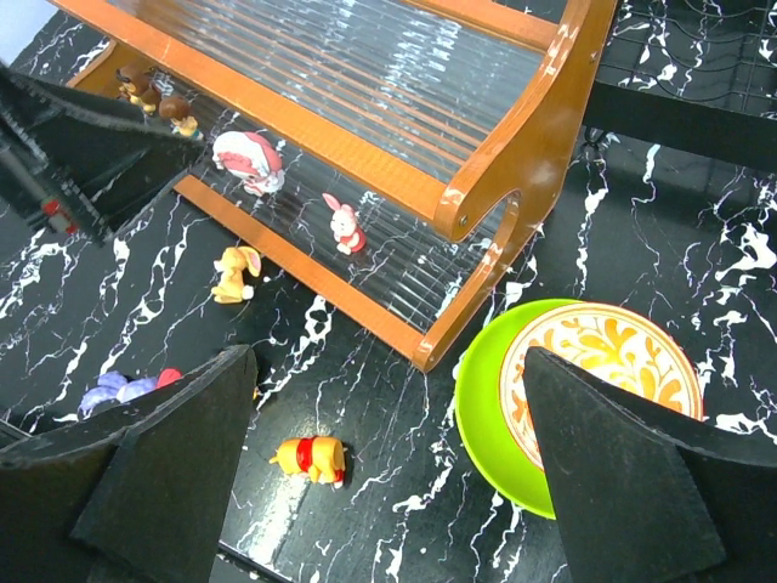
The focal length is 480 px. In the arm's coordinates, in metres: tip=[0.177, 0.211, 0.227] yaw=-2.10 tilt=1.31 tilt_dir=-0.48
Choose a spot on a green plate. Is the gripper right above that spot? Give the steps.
Green plate: at (494, 452)
Spot straight below the gripper: (446, 448)
Gap right in the picture ≈ 0.033 m
Gap up in the picture ≈ -0.005 m
Picture right, in the arm's axes = (cos(yaw), sin(yaw)) = (cos(-2.10), sin(-2.10)) = (-0.505, -0.863)
Picture up, in the arm's axes = (-sin(yaw), cos(yaw)) = (0.863, -0.505)
Move = gap right * picture right + gap up * picture up = 0.033 * (-0.505, -0.863) + (-0.005) * (0.863, -0.505) = (-0.021, -0.026) m
Target = tip + move = (0.177, 0.211) + (-0.021, -0.026) = (0.156, 0.185) m
Length of the move = sqrt((-0.021)^2 + (-0.026)^2) = 0.033 m
Lined up (within 0.02 m)? 0.033 >= 0.02, so no
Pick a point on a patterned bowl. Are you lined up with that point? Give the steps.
Patterned bowl: at (602, 339)
Spot straight below the gripper: (446, 448)
Gap right in the picture ≈ 0.110 m
Gap up in the picture ≈ 0.061 m
Picture right, in the arm's axes = (cos(yaw), sin(yaw)) = (cos(-2.10), sin(-2.10)) = (-0.505, -0.863)
Picture up, in the arm's axes = (-sin(yaw), cos(yaw)) = (0.863, -0.505)
Move = gap right * picture right + gap up * picture up = 0.110 * (-0.505, -0.863) + 0.061 * (0.863, -0.505) = (-0.003, -0.126) m
Target = tip + move = (0.177, 0.211) + (-0.003, -0.126) = (0.174, 0.085) m
Length of the move = sqrt((-0.003)^2 + (-0.126)^2) = 0.126 m
Lined up (within 0.02 m)? 0.126 >= 0.02, so no
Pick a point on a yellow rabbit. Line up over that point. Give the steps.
Yellow rabbit: at (236, 260)
Spot straight below the gripper: (446, 448)
Gap right in the picture ≈ -0.167 m
Gap up in the picture ≈ 0.153 m
Picture right, in the arm's axes = (cos(yaw), sin(yaw)) = (cos(-2.10), sin(-2.10)) = (-0.505, -0.863)
Picture up, in the arm's axes = (-sin(yaw), cos(yaw)) = (0.863, -0.505)
Move = gap right * picture right + gap up * picture up = -0.167 * (-0.505, -0.863) + 0.153 * (0.863, -0.505) = (0.216, 0.067) m
Target = tip + move = (0.177, 0.211) + (0.216, 0.067) = (0.393, 0.278) m
Length of the move = sqrt(0.216^2 + 0.067^2) = 0.226 m
Lined up to begin with (within 0.02 m)? 0.226 >= 0.02, so no
